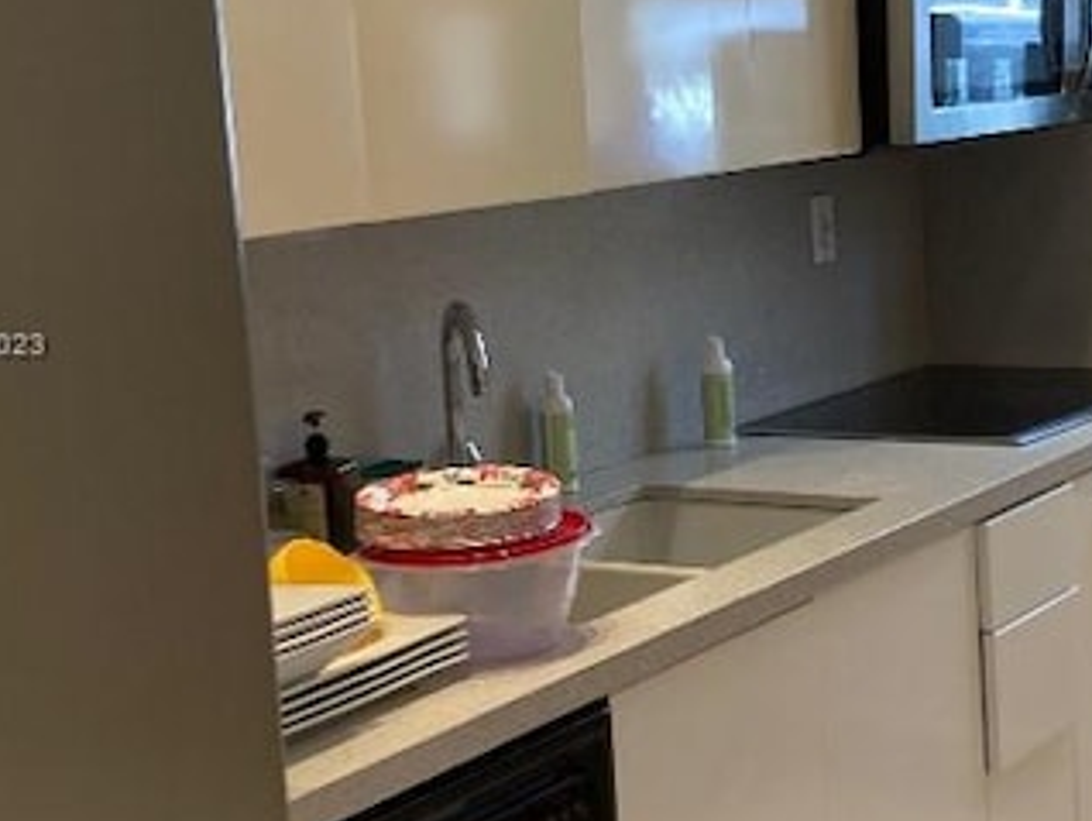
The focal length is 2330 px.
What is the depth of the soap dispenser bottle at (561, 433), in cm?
306.2
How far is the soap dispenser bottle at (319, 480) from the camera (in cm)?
259.6
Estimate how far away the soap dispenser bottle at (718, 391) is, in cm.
341.0
